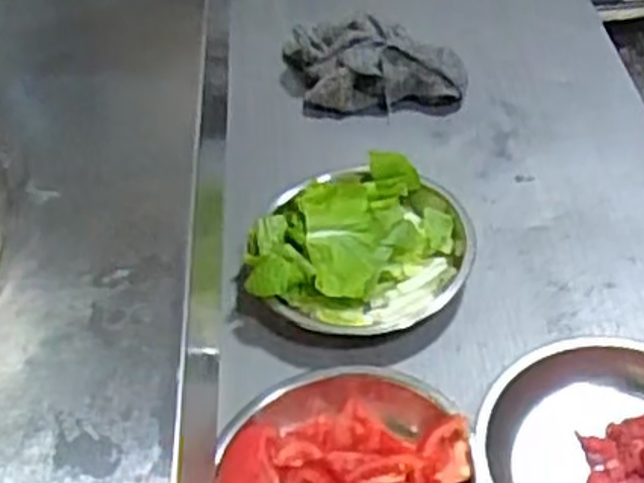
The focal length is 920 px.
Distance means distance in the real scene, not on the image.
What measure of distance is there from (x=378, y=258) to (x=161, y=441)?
0.391 m

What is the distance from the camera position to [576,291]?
60.6 cm

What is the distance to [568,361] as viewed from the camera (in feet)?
1.768

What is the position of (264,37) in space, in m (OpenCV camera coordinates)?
(-0.053, -0.189, 0.849)

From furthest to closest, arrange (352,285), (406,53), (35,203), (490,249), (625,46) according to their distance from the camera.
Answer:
(625,46), (406,53), (490,249), (352,285), (35,203)

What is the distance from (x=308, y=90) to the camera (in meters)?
0.771

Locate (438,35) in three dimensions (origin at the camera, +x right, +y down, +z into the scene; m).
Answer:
(0.099, -0.175, 0.770)

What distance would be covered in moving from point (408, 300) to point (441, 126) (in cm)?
19.8

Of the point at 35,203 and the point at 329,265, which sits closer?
the point at 35,203

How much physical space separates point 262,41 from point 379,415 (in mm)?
426

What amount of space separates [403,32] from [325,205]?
22.9 centimetres

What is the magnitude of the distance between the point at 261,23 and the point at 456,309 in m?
0.399

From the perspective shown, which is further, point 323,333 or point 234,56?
point 234,56

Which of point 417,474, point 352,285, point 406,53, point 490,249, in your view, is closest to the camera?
point 417,474

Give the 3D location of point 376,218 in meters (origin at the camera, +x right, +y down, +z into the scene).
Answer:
(0.036, -0.015, 0.607)

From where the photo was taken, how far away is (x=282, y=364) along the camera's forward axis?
1.947 ft

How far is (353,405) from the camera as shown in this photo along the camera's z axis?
0.546 m

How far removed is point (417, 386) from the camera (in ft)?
1.754

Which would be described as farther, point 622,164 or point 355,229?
point 622,164

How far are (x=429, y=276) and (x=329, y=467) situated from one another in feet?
0.514

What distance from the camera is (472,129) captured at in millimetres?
731

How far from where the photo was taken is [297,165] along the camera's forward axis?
72.8cm

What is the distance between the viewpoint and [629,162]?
0.683 meters
